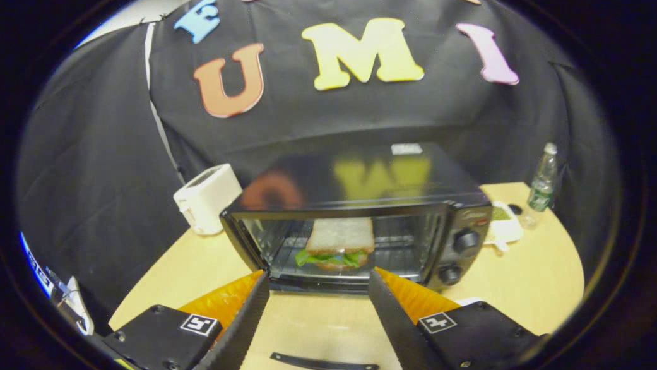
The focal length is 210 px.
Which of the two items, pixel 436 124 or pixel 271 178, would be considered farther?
pixel 436 124

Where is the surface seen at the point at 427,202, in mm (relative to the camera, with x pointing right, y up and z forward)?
(97, -19, 181)

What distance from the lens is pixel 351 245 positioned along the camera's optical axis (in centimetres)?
30.0

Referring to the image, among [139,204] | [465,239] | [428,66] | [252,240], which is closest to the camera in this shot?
[465,239]

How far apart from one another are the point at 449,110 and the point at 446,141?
119mm

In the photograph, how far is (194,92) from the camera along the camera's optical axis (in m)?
0.566

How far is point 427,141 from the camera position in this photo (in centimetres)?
60.0

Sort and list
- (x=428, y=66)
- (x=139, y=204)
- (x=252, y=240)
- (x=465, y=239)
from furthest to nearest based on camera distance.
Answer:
(x=139, y=204)
(x=428, y=66)
(x=252, y=240)
(x=465, y=239)

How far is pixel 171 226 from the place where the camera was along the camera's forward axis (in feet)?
2.294

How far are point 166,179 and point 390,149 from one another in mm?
830

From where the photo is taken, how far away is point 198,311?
6.9cm

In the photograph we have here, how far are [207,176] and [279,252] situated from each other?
17.81 inches

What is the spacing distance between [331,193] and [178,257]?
0.582 meters

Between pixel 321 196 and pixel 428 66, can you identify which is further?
pixel 428 66

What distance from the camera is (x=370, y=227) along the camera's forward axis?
333 millimetres

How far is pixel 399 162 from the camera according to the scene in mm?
292

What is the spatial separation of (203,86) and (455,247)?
33.74 inches

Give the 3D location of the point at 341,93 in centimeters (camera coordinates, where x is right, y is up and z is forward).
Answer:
(4.4, 31.8, 56.9)

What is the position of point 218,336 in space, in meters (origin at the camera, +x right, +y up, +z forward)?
(-0.045, -0.072, 0.053)

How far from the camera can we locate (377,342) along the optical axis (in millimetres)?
199

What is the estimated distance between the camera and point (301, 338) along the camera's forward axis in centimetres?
22.8

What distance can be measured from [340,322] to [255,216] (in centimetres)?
22.7

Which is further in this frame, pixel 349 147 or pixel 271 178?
pixel 349 147
